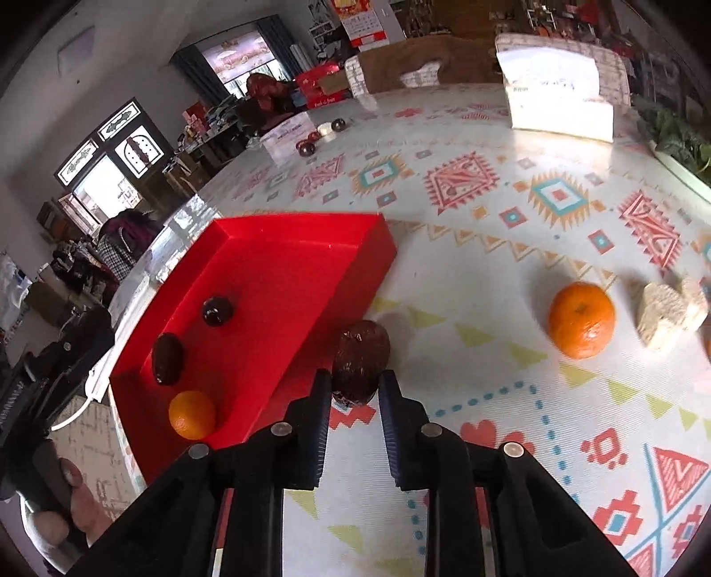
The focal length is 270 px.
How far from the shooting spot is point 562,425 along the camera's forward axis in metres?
0.089

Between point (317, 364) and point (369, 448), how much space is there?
2.05 inches

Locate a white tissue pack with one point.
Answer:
(558,100)

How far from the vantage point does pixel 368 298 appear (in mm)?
169

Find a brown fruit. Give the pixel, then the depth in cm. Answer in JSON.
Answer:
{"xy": [361, 362], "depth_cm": 11.6}

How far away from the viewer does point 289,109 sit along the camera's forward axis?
2.824 meters

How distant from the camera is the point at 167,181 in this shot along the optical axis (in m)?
3.623

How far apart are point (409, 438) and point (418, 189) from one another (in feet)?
0.700

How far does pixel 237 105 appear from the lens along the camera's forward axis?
2491 mm

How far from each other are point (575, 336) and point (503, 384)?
42mm

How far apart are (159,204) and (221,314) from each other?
5051 mm

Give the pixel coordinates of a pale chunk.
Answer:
(662, 313)

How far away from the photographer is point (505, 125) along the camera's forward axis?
247 millimetres

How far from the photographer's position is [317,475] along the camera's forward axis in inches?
2.64

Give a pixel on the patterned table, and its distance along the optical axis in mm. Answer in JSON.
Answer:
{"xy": [489, 213], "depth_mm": 177}

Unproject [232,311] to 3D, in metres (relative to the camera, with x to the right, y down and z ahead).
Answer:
(-0.100, 0.004, 0.215)

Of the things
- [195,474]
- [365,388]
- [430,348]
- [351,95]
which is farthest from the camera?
[351,95]

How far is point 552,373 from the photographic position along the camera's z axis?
0.105 m

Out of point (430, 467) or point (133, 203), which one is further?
point (133, 203)

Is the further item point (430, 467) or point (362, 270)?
point (362, 270)

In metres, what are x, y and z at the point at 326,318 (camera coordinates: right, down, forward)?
(-0.013, 0.006, 0.139)
